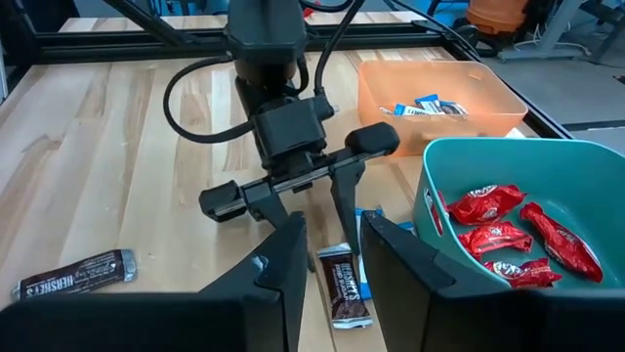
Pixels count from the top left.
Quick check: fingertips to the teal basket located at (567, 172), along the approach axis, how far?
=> 21.4 centimeters from the fingertips.
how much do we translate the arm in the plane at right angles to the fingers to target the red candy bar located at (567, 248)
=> I'd say 22.7 centimeters to the right and 11.1 centimeters down.
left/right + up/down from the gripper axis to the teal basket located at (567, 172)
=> In the tool frame, pointing the fingers straight at the teal basket located at (567, 172) calls for a shift of 25.7 centimeters to the right and 5.8 centimeters down.
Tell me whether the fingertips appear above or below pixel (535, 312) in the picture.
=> In the picture, the fingertips are above pixel (535, 312).
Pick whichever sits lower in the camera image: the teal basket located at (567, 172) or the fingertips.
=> The fingertips are lower in the camera image.
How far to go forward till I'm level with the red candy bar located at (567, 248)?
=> 15.5 centimeters.
